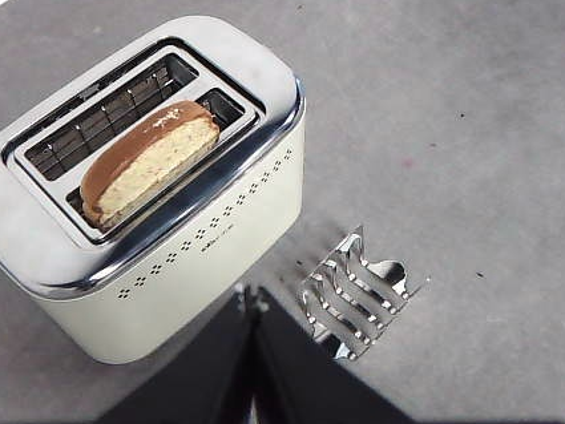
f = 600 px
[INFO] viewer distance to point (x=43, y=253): 15 inches
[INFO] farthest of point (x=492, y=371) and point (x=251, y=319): Point (x=492, y=371)
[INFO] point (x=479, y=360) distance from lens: 21 inches
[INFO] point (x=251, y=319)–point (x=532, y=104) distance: 25 inches
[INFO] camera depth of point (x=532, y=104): 26 inches
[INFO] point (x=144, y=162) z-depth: 16 inches
